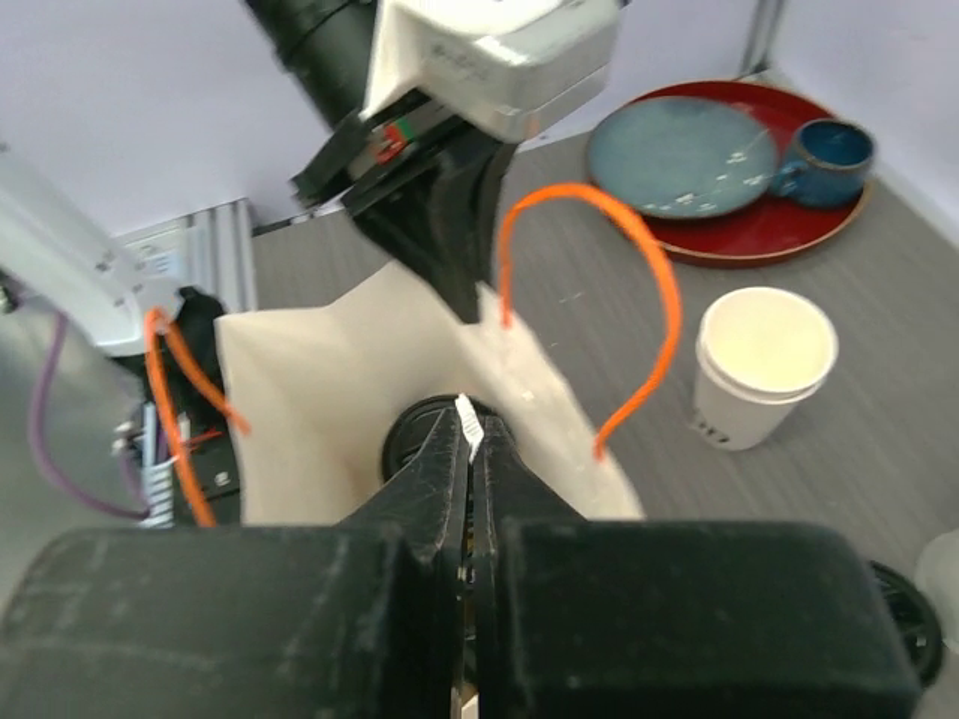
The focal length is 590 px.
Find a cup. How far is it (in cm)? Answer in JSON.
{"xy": [830, 153], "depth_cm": 60.8}
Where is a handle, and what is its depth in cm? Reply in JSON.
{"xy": [784, 183], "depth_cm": 60.6}
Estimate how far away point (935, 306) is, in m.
0.55
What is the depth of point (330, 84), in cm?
20.8
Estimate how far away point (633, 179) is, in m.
0.67
